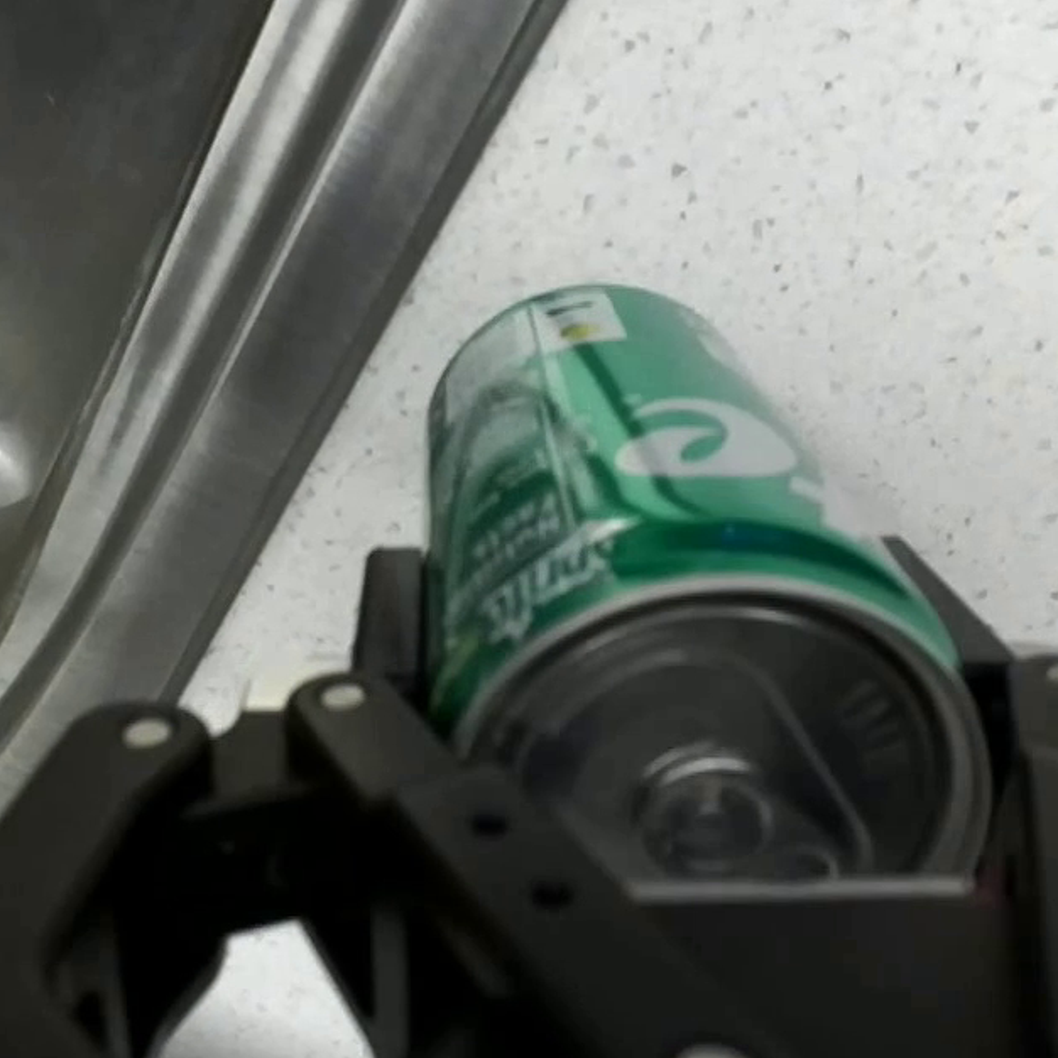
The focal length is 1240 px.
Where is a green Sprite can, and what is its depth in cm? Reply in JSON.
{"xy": [693, 661], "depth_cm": 12.8}
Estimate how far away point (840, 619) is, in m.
0.126
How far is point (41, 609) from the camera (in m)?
0.311
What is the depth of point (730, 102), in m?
0.255
